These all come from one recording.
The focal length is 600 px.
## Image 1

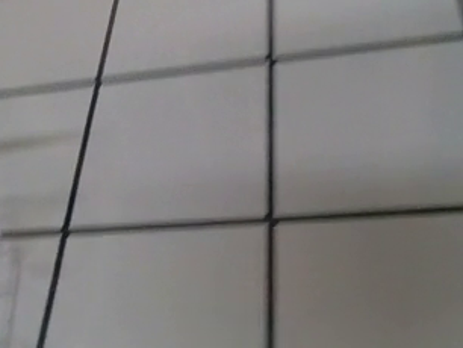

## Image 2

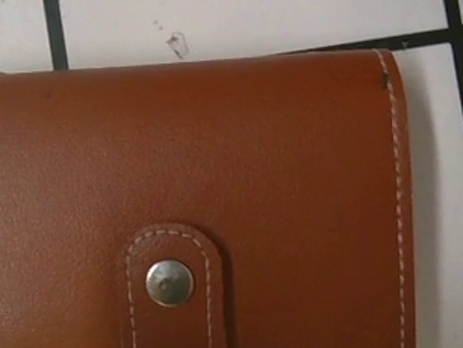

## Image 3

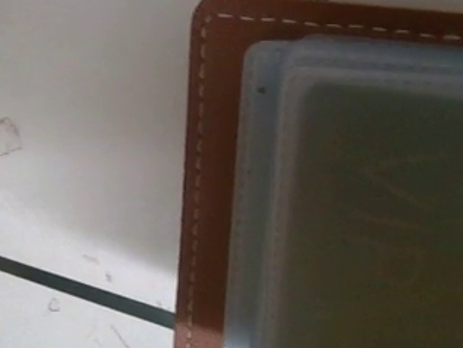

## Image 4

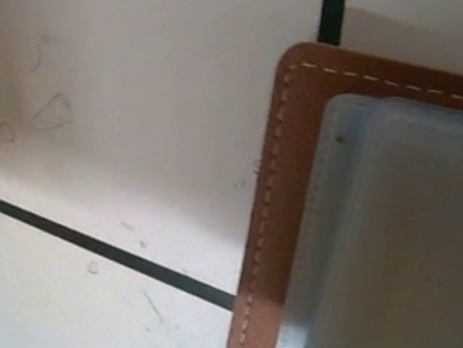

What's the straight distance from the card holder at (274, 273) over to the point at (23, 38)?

80 millimetres

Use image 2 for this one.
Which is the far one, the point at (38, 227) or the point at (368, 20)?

The point at (368, 20)

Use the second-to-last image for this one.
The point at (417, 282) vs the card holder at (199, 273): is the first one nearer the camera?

Yes

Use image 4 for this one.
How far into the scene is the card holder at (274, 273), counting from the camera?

106 millimetres

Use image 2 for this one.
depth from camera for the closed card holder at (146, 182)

127 millimetres

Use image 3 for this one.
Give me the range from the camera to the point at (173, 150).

106 millimetres

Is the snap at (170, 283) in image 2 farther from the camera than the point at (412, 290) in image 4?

Yes

